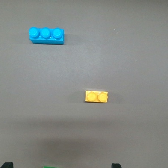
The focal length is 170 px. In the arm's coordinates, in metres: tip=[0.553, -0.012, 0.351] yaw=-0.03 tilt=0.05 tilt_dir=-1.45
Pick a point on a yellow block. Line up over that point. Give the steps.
Yellow block: pixel (96, 96)
Where the gripper would land: (69, 109)
Gap right in the picture ≈ 0.079 m
Gap up in the picture ≈ 0.040 m
Picture right, in the arm's axes = (cos(yaw), sin(yaw)) = (cos(-0.03), sin(-0.03)) = (1.000, -0.030)
Picture up, in the arm's axes = (-sin(yaw), cos(yaw)) = (0.030, 1.000)
Move = gap right · picture right + gap up · picture up = 0.079 · (1.000, -0.030) + 0.040 · (0.030, 1.000) = (0.080, 0.038) m
Target = tip + move = (0.553, -0.012) + (0.080, 0.038) = (0.633, 0.026) m
Distance to move = √(0.080² + 0.038²) = 0.089 m
Lined up before the move (within 0.02 m)? 0.089 ≥ 0.02, so no
